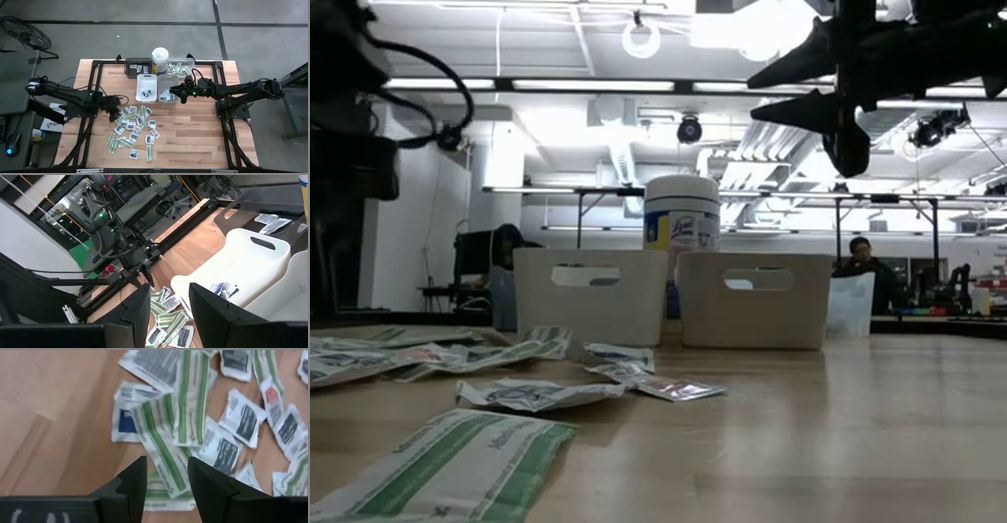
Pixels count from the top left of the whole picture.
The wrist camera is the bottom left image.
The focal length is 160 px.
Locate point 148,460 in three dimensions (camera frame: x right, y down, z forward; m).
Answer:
(-0.005, 0.019, 0.130)

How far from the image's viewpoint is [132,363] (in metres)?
0.126

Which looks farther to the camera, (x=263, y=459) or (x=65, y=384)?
(x=263, y=459)

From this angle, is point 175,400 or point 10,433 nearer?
point 10,433

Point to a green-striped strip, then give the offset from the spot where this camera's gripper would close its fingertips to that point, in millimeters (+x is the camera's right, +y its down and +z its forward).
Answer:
[163,453], offset (-3, -6, 20)

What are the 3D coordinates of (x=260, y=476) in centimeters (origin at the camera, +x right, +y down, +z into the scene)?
(11.5, 4.2, 16.9)

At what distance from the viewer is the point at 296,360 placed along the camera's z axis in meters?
0.200

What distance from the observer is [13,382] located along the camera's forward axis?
102 mm

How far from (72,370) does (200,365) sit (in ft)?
0.355

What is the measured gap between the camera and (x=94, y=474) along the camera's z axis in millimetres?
116

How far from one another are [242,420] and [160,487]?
11.1 centimetres

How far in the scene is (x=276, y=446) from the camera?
180 millimetres

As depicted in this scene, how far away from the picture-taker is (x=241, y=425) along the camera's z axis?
162mm

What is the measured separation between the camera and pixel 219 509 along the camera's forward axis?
0.065 m

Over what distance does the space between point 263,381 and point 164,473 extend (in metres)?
0.155

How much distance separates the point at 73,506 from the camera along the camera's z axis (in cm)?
3.4

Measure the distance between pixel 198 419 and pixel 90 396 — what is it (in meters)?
0.093

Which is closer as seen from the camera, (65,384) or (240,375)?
(65,384)
